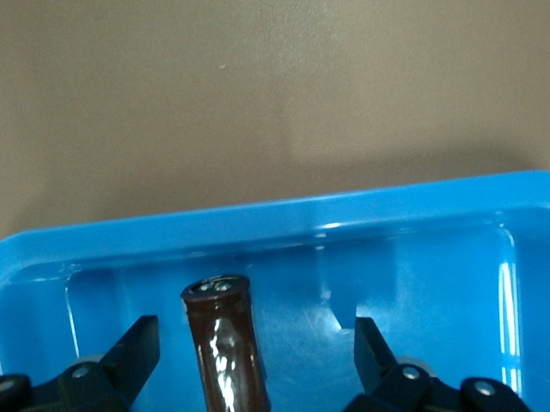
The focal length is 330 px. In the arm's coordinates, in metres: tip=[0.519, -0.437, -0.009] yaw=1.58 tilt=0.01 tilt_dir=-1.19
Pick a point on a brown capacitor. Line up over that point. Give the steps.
Brown capacitor: pixel (216, 302)
Spot straight below the gripper: (256, 335)
Offset right in the image ≈ -0.013 m
Offset up in the image ≈ 0.027 m
Image right, in the arm's axes = (cos(yaw), sin(yaw)) = (cos(1.58), sin(1.58)) = (-0.009, 1.000)
Image up, in the arm's axes = (-sin(yaw), cos(yaw)) = (-1.000, -0.009)
Move = offset right · image right + offset up · image up = -0.013 · (-0.009, 1.000) + 0.027 · (-1.000, -0.009) = (-0.027, -0.013) m
Goal = tip + move = (0.519, -0.437) + (-0.027, -0.013) = (0.492, -0.450) m
Length of the move = √((-0.027)² + (-0.013)²) = 0.030 m
Lined up before the move (within 0.02 m)? 0.030 ≥ 0.02, so no
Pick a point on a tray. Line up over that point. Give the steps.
Tray: pixel (443, 261)
Spot straight below the gripper: (256, 335)
Offset right in the image ≈ 0.090 m
Offset up in the image ≈ 0.036 m
Image right, in the arm's axes = (cos(yaw), sin(yaw)) = (cos(1.58), sin(1.58)) = (-0.009, 1.000)
Image up, in the arm's axes = (-sin(yaw), cos(yaw)) = (-1.000, -0.009)
Move = offset right · image right + offset up · image up = 0.090 · (-0.009, 1.000) + 0.036 · (-1.000, -0.009) = (-0.037, 0.090) m
Goal = tip + move = (0.519, -0.437) + (-0.037, 0.090) = (0.482, -0.347) m
Length of the move = √((-0.037)² + 0.090²) = 0.097 m
Lined up before the move (within 0.02 m)? 0.097 ≥ 0.02, so no
